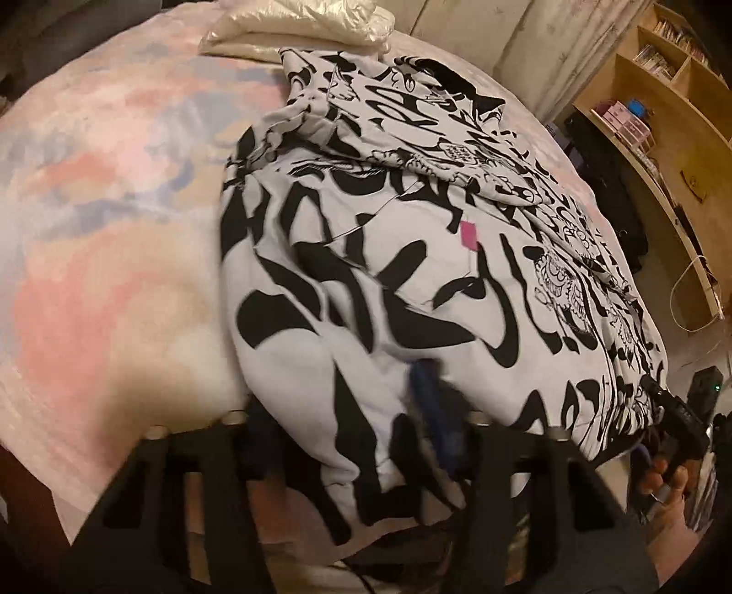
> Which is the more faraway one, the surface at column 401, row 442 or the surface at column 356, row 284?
Looks like the surface at column 356, row 284.
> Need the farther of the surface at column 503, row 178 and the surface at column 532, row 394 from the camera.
The surface at column 503, row 178, it's more distant.
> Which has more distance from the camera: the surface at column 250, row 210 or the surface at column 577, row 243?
I'd go with the surface at column 577, row 243.
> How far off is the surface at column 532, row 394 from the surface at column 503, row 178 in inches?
I get 10.9 in.
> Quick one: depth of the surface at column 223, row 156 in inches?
It's roughly 7.5 in from the lens.
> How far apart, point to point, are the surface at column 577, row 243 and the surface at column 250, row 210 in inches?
roughly 18.8 in
